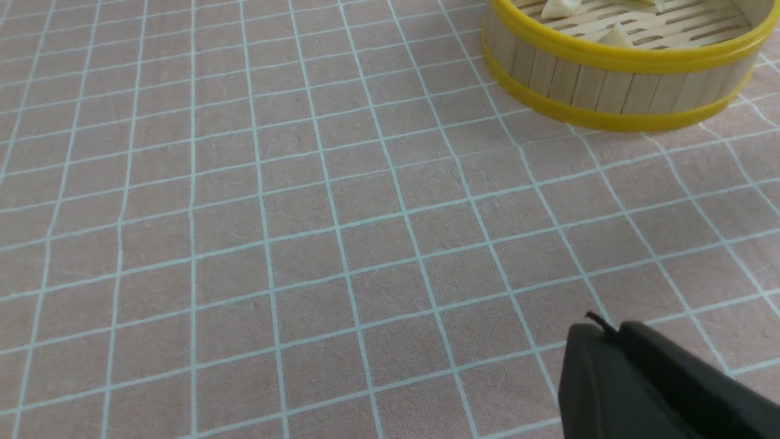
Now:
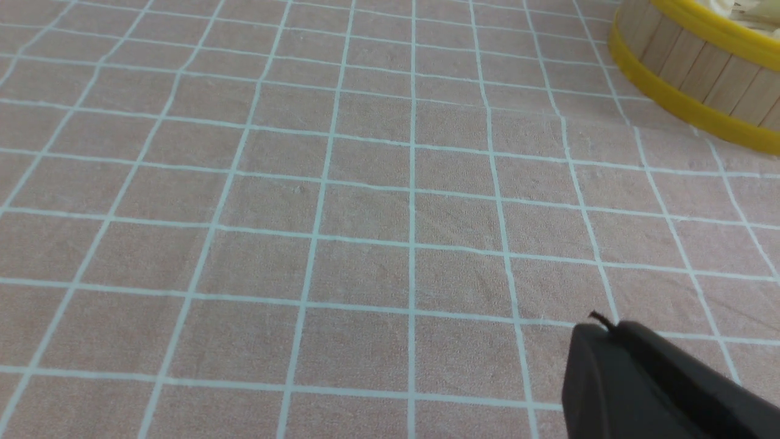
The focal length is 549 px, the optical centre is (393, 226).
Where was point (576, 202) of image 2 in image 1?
[483, 239]
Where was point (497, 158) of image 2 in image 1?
[411, 216]
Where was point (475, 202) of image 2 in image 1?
[401, 268]
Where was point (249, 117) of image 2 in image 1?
[192, 248]
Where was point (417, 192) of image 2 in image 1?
[351, 275]
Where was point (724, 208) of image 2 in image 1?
[605, 202]
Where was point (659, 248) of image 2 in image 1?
[556, 261]
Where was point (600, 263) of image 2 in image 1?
[511, 292]
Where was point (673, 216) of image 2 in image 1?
[563, 226]
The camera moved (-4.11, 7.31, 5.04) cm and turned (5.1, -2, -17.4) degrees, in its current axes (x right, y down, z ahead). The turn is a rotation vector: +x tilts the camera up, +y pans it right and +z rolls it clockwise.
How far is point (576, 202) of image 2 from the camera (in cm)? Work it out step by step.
Match in image 1: (483, 239)
Lens distortion: small
Without the rotation = (483, 239) rotated by (-5.1, 2, 17.4) degrees = (488, 317)
Shift in y = 317 - 202 = 115 px
Pixels from centre = 317 - 226 = 91 px
Depth = (focal length * move down - pixels from centre * move ahead) / shift = (549 * 7.31 - 91 * 5.04) / 115 = (4013.19 - 458.64) / 115 = 3554.55 / 115 = 30.9 cm
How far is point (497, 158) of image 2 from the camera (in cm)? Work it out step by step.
Match in image 1: (411, 216)
Lens distortion: small
Without the rotation = (411, 216) rotated by (-5.1, 2, 17.4) degrees = (425, 273)
Shift in y = 273 - 158 = 115 px
Pixels from centre = 273 - 226 = 47 px
Depth = (focal length * move down - pixels from centre * move ahead) / shift = (549 * 7.31 - 47 * 5.04) / 115 = (4013.19 - 236.88) / 115 = 3776.31 / 115 = 32.8 cm
